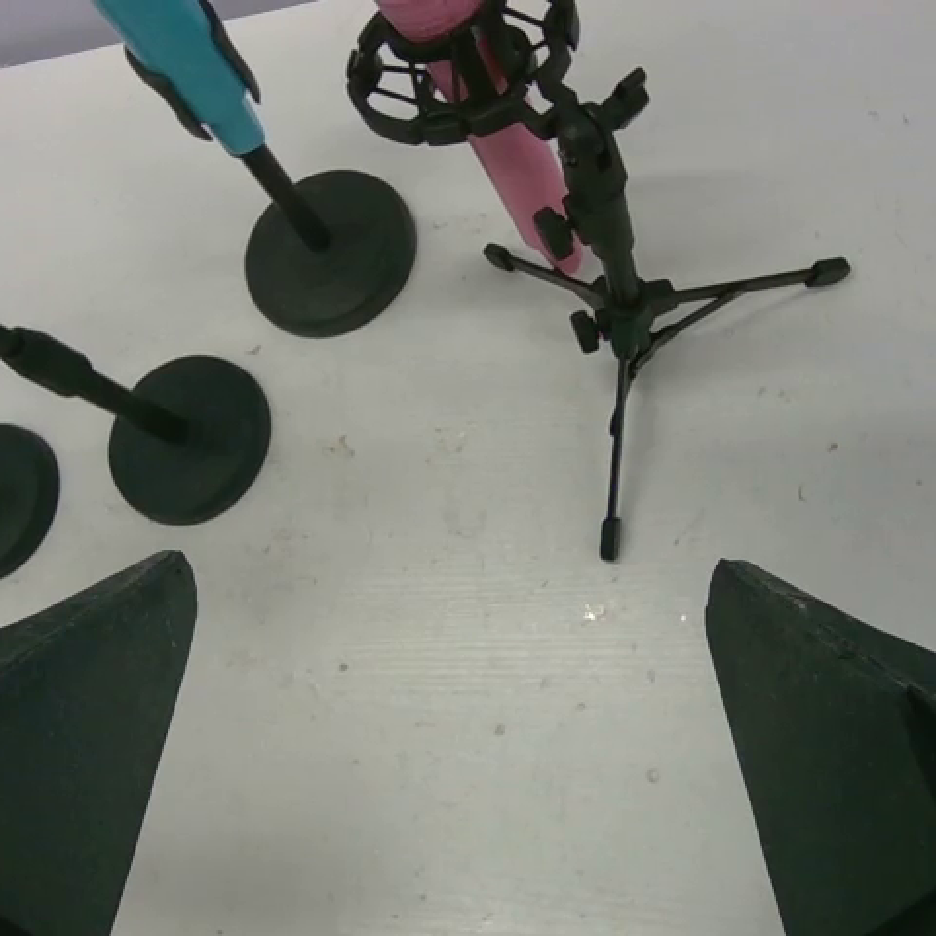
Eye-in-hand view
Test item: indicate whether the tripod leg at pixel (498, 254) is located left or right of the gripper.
Right
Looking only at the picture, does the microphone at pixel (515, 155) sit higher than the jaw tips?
Yes
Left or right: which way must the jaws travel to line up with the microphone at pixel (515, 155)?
Right
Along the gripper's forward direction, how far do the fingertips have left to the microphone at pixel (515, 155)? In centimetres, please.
Roughly 27.3 centimetres
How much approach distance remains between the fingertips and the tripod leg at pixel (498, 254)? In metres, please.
Roughly 0.335 metres
